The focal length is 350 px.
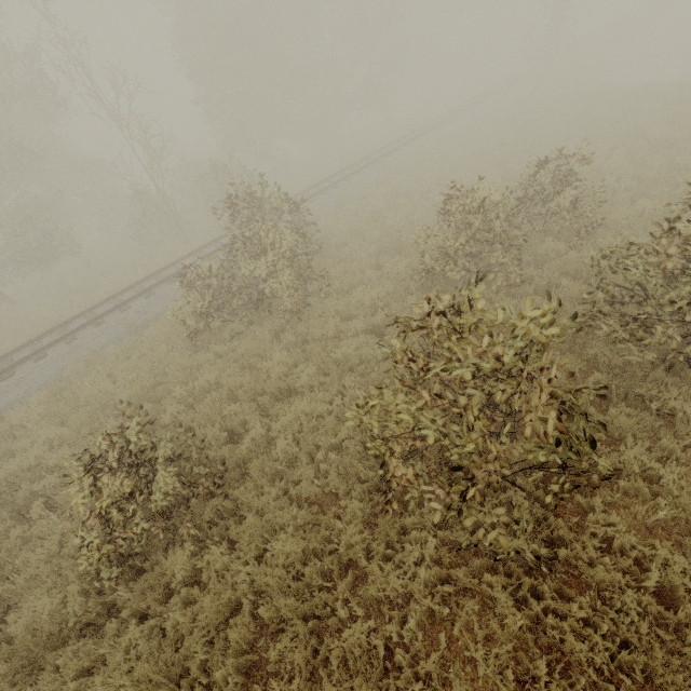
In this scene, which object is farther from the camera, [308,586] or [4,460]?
[4,460]

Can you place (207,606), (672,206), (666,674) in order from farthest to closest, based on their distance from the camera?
1. (672,206)
2. (207,606)
3. (666,674)

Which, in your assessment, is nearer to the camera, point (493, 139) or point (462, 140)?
point (493, 139)

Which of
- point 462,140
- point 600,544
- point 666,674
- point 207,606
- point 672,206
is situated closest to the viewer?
point 666,674

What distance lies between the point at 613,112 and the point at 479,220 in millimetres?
16723

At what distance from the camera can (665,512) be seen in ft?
13.0

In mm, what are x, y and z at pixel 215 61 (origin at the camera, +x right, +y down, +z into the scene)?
(-8849, -19351, 23500)

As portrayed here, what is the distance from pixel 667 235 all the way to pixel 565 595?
16.6ft

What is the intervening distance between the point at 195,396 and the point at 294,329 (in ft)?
9.95

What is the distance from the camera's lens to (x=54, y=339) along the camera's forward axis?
12.4 meters

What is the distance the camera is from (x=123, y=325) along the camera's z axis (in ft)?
41.7

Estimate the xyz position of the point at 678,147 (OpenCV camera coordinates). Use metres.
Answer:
(11.70, -6.96, 12.14)

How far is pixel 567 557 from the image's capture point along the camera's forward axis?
4.10m

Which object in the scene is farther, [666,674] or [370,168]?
[370,168]

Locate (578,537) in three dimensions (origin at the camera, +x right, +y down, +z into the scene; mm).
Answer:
(2733, 2251, 4059)

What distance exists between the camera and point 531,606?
12.7 feet

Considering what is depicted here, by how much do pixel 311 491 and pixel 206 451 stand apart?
2.33 metres

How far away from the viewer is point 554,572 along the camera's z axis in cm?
421
